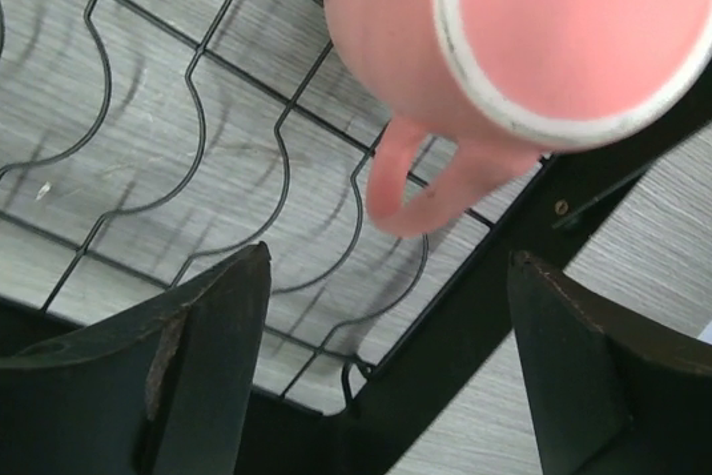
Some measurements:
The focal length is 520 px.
[request] Operator question: is the pink handled mug on the right of the gripper? Reply YES or NO.
[reply] YES
[request] Distance of the dish rack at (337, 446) from the gripper fingertips?
[reply] 13.2 centimeters
